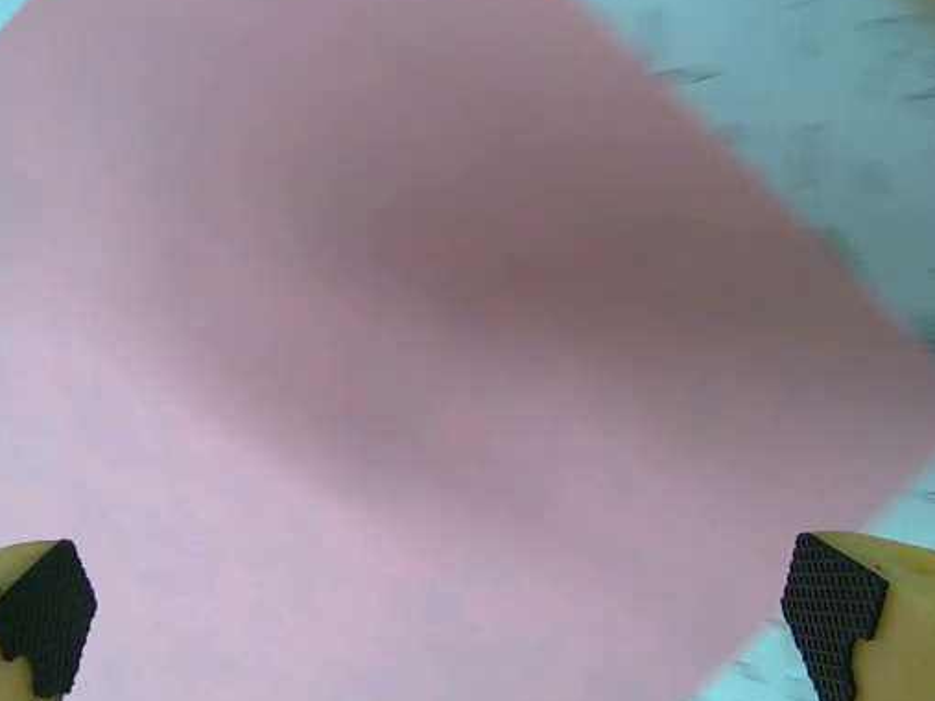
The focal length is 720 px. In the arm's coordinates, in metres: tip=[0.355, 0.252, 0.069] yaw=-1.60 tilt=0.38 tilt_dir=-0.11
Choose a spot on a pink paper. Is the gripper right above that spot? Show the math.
Pink paper: pixel (305, 279)
Where the gripper would land: (428, 454)
Error right in the image ≈ -0.024 m
Error up in the image ≈ 0.036 m
Image right, in the arm's axes = (cos(yaw), sin(yaw)) = (cos(-1.60), sin(-1.60)) = (-0.029, -1.000)
Image up, in the arm's axes = (-sin(yaw), cos(yaw)) = (1.000, -0.029)
Move = error right * image right + error up * image up = -0.024 * (-0.029, -1.000) + 0.036 * (1.000, -0.029) = (0.037, 0.023) m
Target = tip + move = (0.355, 0.252) + (0.037, 0.023) = (0.392, 0.275) m
Length of the move = sqrt(0.037^2 + 0.023^2) = 0.044 m
Lined up (within 0.02 m)? 0.044 >= 0.02, so no
